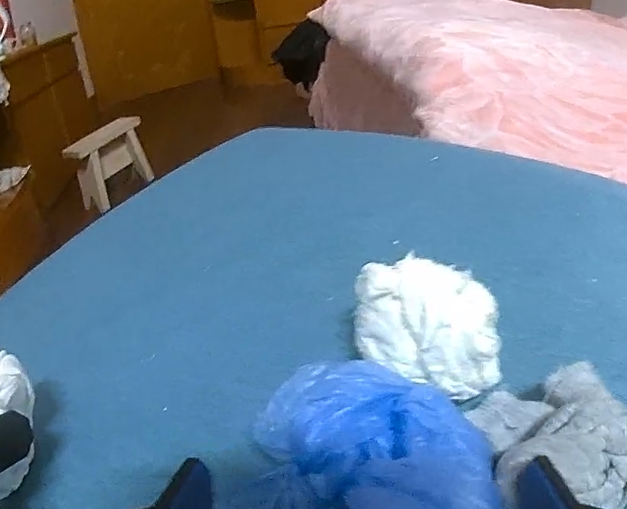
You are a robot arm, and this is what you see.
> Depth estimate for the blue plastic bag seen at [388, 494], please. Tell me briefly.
Around 10.5 cm.
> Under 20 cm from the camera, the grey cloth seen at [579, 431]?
Yes.
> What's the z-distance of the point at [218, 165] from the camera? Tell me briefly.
Estimated at 40.1 cm.
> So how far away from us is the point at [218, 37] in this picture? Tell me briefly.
Estimated at 288.7 cm.
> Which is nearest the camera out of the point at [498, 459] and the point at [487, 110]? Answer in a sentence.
It's the point at [498, 459].
